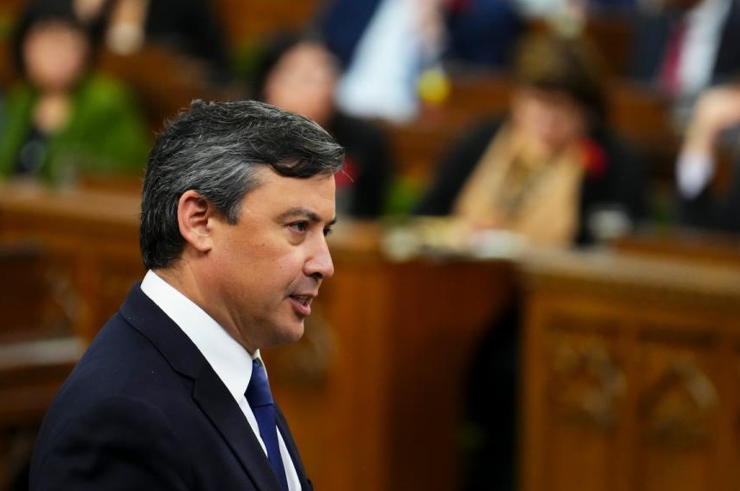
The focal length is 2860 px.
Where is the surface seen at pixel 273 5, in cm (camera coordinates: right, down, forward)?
(-50, -126, 1499)

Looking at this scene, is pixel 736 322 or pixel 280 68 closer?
pixel 736 322

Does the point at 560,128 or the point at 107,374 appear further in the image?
the point at 560,128

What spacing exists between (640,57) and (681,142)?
2.15 metres

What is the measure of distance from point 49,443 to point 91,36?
9.13 m

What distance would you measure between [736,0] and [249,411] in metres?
9.07

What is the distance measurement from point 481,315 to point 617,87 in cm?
326

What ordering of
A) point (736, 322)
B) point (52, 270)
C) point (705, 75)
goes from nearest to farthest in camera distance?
point (736, 322), point (52, 270), point (705, 75)

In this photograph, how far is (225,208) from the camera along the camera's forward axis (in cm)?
320

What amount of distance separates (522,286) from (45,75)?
410 centimetres

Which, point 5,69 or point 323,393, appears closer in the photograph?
point 323,393

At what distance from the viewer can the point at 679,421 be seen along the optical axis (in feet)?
24.7

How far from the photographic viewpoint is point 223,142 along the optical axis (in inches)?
125

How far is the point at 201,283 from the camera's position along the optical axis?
3268 mm

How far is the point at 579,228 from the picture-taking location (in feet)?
31.2

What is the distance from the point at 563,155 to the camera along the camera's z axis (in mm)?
9632

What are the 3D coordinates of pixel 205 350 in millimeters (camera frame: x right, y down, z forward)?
(-187, 120, 3252)

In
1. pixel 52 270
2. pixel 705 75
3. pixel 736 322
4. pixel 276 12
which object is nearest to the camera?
pixel 736 322

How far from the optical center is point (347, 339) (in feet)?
26.9

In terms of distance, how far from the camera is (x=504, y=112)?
10.4 meters

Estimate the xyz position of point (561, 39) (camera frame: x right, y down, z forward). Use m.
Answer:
(0.64, -0.69, 9.58)

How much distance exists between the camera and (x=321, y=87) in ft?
33.8

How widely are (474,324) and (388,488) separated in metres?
0.67
